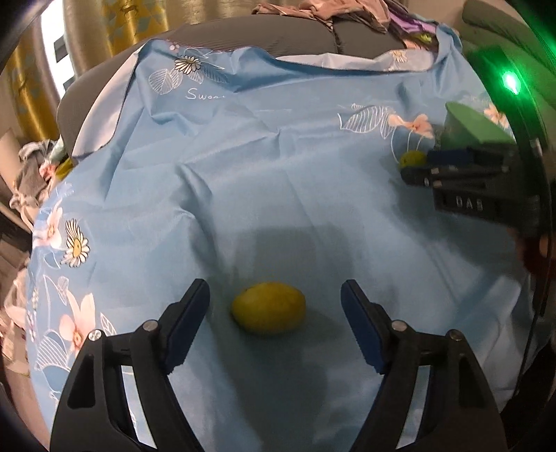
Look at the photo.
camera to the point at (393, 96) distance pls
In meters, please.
0.351 meters
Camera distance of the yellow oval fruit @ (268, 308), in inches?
4.5 inches
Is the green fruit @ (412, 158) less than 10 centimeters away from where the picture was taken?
no
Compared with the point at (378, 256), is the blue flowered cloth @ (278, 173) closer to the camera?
no
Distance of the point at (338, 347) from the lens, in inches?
4.8 inches
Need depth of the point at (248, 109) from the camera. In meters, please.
0.308 meters
